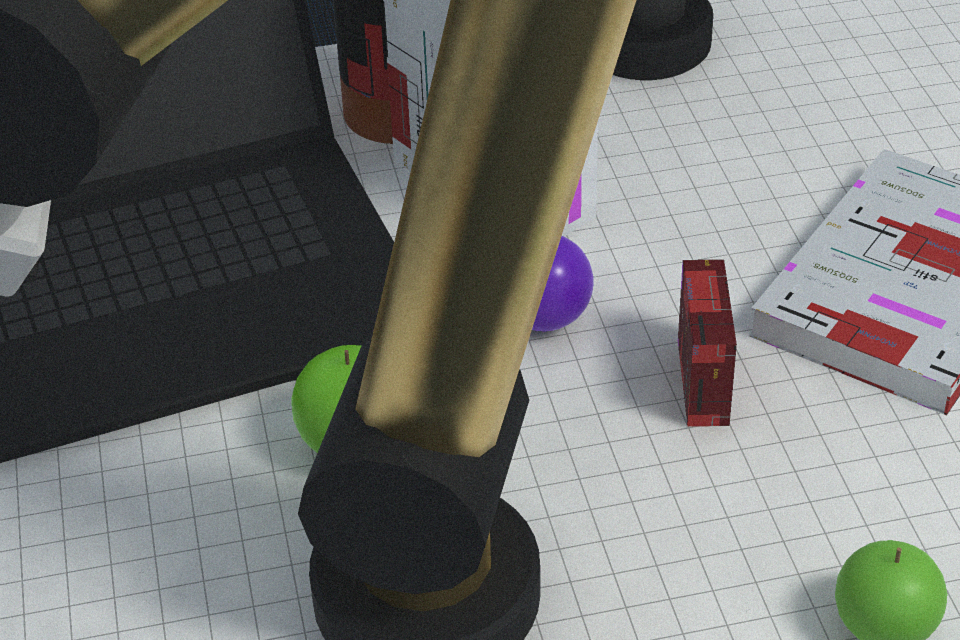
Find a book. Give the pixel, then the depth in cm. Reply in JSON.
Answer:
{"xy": [878, 285], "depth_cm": 124.3}

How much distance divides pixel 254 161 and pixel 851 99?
0.46 metres

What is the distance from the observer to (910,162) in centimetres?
134.2

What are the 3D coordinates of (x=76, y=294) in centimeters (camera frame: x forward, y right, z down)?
(127.6, -27.6, -1.7)

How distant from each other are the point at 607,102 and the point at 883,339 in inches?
13.66

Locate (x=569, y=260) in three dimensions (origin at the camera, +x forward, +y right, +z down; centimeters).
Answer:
(121.7, 5.8, -3.9)

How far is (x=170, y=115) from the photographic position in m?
1.37

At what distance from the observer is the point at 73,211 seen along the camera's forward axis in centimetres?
134.7

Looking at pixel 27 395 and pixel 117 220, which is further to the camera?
pixel 117 220

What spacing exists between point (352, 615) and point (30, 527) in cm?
23.0

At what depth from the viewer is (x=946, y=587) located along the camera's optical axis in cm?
108.1

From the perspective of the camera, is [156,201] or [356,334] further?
[156,201]

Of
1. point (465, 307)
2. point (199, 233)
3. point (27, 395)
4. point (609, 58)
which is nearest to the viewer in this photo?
point (609, 58)

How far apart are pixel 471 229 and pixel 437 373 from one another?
3.73 inches

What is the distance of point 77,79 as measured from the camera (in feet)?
2.32

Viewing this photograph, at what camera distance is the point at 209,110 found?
4.509 ft

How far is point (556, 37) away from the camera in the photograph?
0.77m

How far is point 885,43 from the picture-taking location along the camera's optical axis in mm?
1502
